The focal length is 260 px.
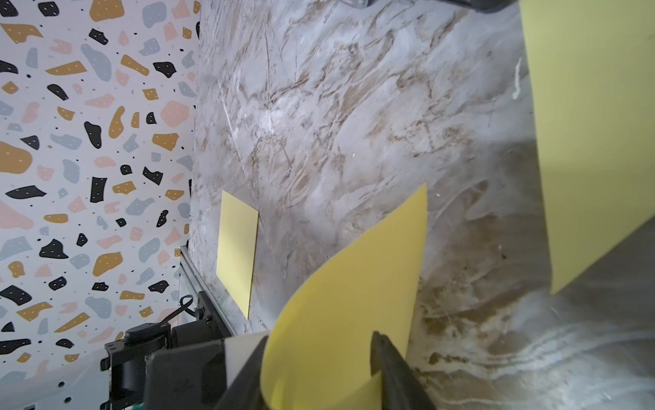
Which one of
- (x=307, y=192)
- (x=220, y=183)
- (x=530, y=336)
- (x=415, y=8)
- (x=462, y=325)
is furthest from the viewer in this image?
(x=220, y=183)

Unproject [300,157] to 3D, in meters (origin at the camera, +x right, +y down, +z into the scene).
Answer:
(-0.028, -0.046, 0.264)

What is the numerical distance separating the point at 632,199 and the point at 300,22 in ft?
0.914

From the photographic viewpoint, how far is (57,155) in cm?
50.9

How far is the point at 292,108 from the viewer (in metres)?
0.274

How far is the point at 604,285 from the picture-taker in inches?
4.08

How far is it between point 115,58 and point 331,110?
578 mm

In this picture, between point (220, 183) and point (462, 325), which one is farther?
point (220, 183)

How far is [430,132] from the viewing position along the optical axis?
6.23 inches

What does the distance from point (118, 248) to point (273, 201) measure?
0.525 meters

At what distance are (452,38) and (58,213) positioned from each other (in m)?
0.739

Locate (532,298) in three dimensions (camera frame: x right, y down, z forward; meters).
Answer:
(0.095, 0.041, 0.121)

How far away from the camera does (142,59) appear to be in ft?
1.829

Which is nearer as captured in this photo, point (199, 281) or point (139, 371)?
point (139, 371)

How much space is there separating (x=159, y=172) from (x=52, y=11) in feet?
1.036

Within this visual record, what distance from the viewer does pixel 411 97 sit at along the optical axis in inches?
6.60

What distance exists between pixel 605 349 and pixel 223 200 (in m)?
0.444

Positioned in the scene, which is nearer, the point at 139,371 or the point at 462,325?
the point at 462,325

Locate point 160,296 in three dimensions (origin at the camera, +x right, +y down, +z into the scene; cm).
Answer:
(-44.0, 22.3, 67.9)

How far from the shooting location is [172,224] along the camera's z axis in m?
0.659

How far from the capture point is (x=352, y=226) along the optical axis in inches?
8.20

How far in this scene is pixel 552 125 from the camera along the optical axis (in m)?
0.115

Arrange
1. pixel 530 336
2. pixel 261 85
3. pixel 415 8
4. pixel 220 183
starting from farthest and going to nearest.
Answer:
1. pixel 220 183
2. pixel 261 85
3. pixel 415 8
4. pixel 530 336
